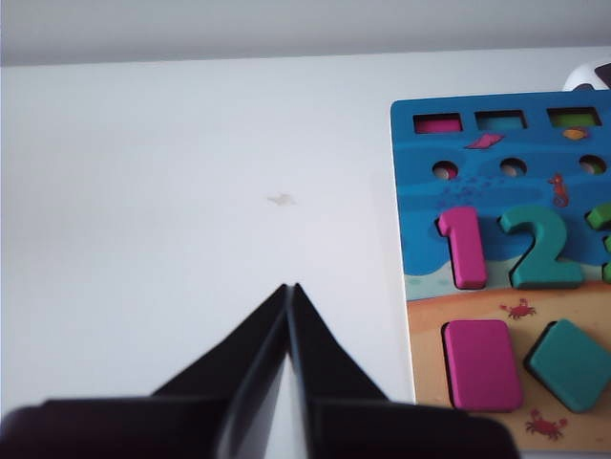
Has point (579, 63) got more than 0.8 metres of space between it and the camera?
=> no
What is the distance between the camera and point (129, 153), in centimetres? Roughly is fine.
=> I'd say 36 centimetres.
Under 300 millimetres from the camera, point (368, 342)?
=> yes
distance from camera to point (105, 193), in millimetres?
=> About 323 millimetres from the camera.
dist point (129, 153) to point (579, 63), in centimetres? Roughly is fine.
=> Roughly 44 centimetres.
